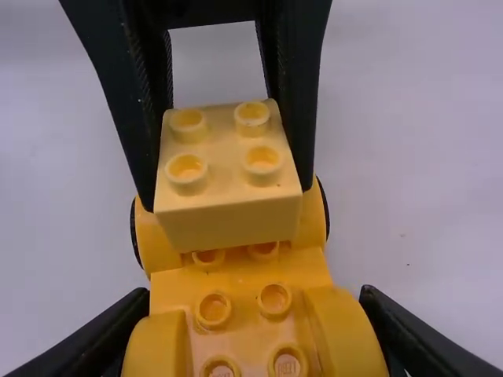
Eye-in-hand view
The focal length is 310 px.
<question>how far r the fingers from the block at pixel column 227, row 170
Measure in mm. A rough figure will do.</question>
<answer>46 mm.</answer>
